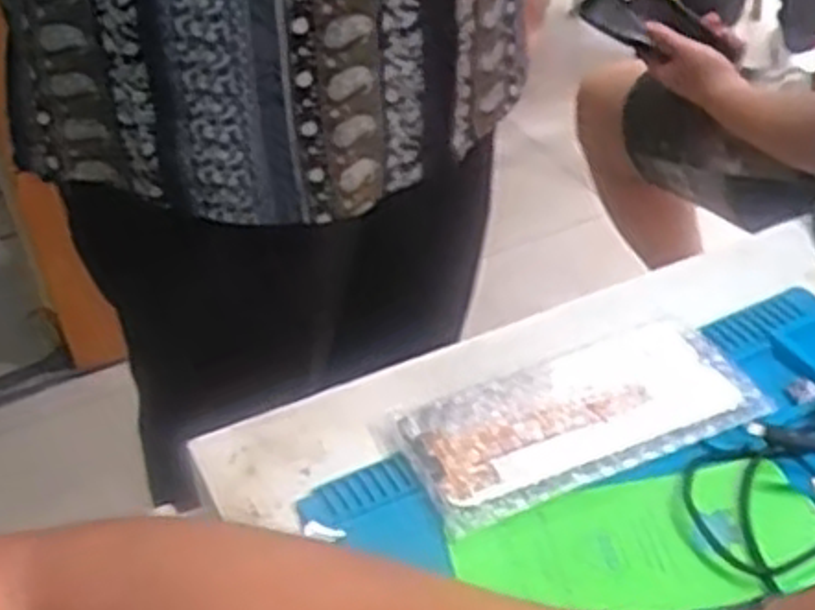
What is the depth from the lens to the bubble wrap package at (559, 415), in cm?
53.0
